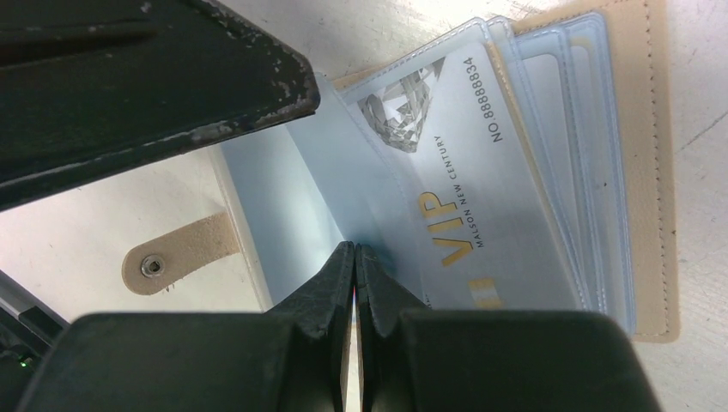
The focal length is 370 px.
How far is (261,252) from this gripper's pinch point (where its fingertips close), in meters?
0.050

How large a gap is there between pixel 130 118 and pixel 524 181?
0.100m

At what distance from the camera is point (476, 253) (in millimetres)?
122

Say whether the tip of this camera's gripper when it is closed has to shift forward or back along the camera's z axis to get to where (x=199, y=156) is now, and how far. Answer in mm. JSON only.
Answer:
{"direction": "forward", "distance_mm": 27}

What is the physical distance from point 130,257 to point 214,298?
0.218 feet

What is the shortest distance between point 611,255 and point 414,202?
0.206 feet

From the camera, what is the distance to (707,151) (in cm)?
10.0

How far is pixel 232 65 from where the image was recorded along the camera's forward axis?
81mm

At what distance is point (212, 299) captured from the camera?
0.208 metres

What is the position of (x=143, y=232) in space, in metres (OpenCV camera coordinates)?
(-0.125, 0.015, 0.213)

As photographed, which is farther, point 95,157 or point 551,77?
point 551,77

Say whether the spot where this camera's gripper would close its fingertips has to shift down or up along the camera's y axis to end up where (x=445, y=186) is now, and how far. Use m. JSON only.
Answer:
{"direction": "up", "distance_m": 0.024}

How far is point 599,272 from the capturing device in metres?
0.115

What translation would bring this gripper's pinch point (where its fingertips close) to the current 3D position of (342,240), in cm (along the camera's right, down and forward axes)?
(-0.5, -0.4, 0.4)

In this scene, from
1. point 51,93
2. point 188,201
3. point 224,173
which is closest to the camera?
point 51,93

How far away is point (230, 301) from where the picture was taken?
0.201 metres

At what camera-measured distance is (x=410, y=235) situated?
5.10 inches

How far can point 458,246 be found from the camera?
12.4cm

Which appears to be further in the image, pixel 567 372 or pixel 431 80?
pixel 431 80

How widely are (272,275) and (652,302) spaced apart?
146 mm

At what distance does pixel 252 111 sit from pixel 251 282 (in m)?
0.124

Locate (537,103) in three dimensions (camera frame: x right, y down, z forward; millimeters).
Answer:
(49, -28, 103)

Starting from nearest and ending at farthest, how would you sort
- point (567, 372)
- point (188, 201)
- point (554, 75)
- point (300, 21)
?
point (567, 372)
point (554, 75)
point (300, 21)
point (188, 201)

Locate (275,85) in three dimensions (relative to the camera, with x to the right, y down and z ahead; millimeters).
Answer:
(-20, -28, 86)

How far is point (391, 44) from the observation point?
12.4cm

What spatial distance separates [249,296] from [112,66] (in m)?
0.145

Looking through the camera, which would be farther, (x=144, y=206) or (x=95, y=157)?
(x=144, y=206)
